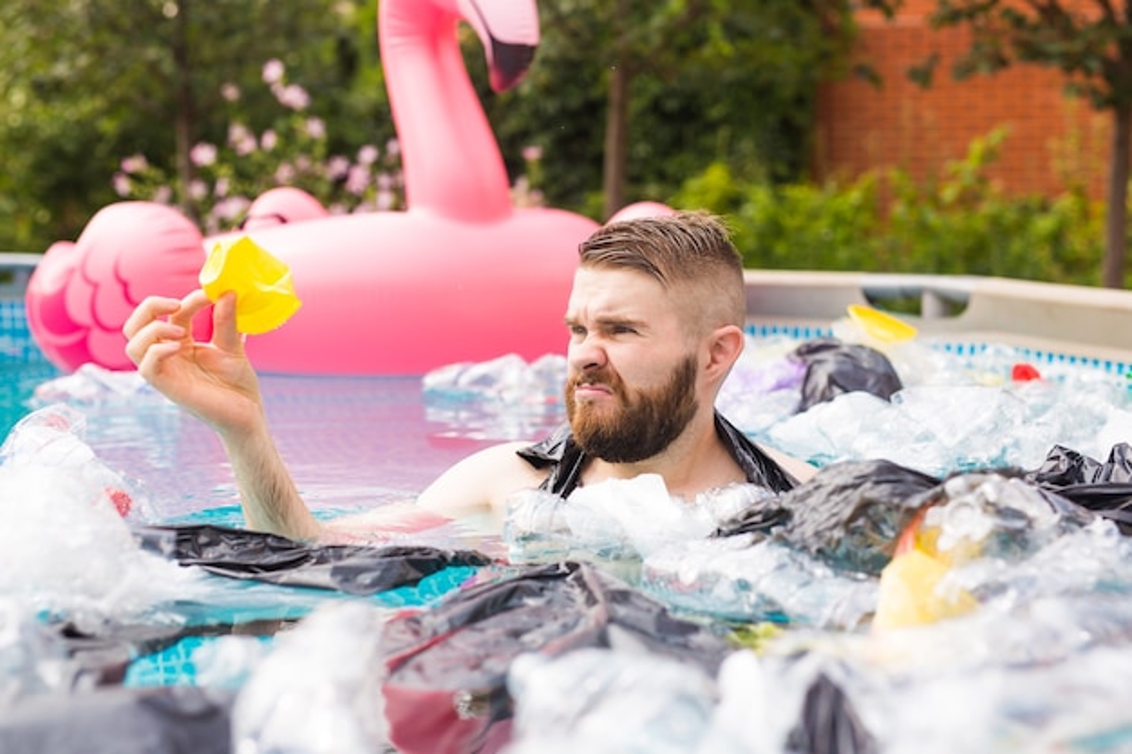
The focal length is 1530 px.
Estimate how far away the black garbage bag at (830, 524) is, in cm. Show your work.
Edges: (717, 533), (942, 480)
Actual size ≈ 31.0 cm
Size in pixels = √((942 − 717)² + (533 − 480)²) = 231 px
Distance from the camera = focal length × actual size / size in pixels = 1530 × 31.0 / 231 = 205.3 cm
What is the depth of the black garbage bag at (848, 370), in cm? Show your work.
Edges: (799, 399), (902, 386)
Actual size ≈ 31.1 cm
Size in pixels = √((902 − 799)² + (399 − 386)²) = 104 px
Distance from the camera = focal length × actual size / size in pixels = 1530 × 31.1 / 104 = 457.5 cm
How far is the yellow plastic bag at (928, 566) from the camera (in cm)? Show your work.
Edges: (925, 510), (925, 624)
Actual size ≈ 14.3 cm
Size in pixels = 624 − 510 = 114 px
Distance from the camera = focal length × actual size / size in pixels = 1530 × 14.3 / 114 = 191.9 cm
